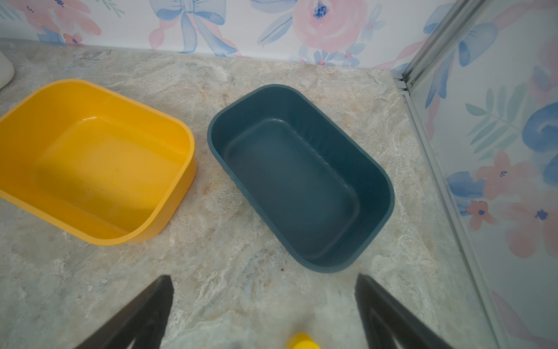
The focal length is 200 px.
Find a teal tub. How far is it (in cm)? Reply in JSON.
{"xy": [390, 186], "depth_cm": 25.0}
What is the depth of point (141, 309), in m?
0.072
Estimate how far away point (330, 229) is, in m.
0.286
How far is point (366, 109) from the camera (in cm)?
39.2
